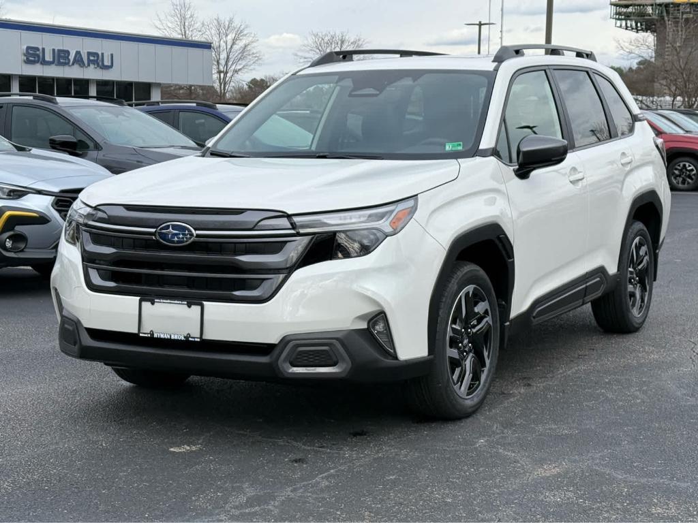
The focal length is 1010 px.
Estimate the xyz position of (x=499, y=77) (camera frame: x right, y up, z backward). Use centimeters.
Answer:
(80, 97, -535)

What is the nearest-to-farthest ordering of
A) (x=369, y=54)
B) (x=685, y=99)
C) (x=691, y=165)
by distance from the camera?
1. (x=369, y=54)
2. (x=691, y=165)
3. (x=685, y=99)

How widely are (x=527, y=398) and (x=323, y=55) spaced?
101 inches

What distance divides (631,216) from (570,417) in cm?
206

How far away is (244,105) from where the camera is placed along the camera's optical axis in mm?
16312

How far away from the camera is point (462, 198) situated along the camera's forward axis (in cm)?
461

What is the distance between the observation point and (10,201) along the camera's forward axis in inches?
313

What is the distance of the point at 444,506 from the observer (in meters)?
3.70

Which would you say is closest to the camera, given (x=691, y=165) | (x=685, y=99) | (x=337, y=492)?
(x=337, y=492)

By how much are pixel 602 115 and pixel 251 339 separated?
335 centimetres

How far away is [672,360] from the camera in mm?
6074

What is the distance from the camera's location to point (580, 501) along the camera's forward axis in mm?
3756

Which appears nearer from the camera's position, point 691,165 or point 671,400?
point 671,400

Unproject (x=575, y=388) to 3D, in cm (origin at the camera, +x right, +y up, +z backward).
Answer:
(122, -68, -543)

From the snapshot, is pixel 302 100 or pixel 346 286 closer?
pixel 346 286

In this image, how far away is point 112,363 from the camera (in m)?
4.40

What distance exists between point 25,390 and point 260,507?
7.14ft

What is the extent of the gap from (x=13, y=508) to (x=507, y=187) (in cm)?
271

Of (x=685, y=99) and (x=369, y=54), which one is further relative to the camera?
(x=685, y=99)

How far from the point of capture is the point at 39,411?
4.96 m

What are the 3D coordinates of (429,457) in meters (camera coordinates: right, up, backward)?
(0.34, -0.83, -4.25)

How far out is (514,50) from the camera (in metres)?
5.73

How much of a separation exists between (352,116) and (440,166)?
91 centimetres
